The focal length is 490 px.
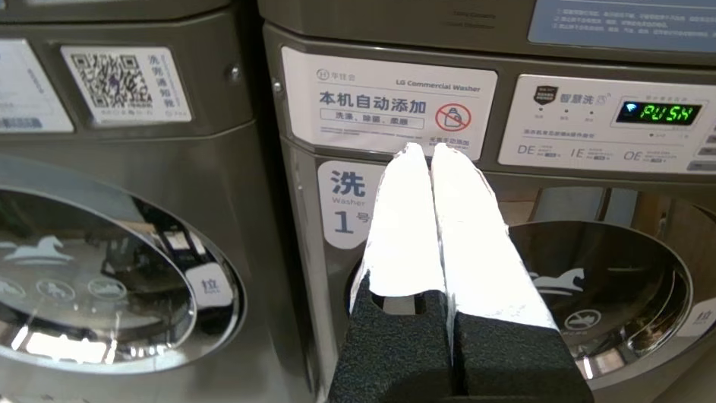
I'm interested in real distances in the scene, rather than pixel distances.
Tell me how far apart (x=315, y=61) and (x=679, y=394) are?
96.8 cm

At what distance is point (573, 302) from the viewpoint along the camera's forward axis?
69.2 centimetres

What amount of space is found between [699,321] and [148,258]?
78.5 centimetres

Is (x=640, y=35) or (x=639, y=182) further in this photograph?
(x=639, y=182)

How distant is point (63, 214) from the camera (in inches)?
25.40

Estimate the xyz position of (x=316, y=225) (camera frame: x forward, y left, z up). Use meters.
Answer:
(0.606, 0.050, -0.028)

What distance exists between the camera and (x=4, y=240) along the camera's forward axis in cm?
69.2

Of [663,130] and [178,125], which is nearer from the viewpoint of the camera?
[663,130]

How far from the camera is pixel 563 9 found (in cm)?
35.9

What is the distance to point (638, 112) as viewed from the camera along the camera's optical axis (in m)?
0.420

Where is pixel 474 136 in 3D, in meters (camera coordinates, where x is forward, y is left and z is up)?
(0.461, -0.110, 0.061)

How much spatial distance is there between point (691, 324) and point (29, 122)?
0.869 m

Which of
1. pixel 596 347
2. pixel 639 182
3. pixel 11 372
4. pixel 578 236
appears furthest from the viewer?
pixel 11 372

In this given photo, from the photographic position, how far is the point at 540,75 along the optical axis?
0.404 m

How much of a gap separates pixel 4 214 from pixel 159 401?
566 mm

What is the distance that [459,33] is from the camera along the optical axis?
386mm

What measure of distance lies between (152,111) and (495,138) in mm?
341

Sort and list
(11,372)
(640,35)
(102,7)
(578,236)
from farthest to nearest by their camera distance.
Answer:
(11,372) > (578,236) > (102,7) > (640,35)

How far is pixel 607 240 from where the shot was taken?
1.947ft

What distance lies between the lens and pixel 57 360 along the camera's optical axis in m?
0.887

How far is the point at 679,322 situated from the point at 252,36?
2.274ft

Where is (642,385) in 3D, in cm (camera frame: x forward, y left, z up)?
(84.9, -49.6, -32.0)
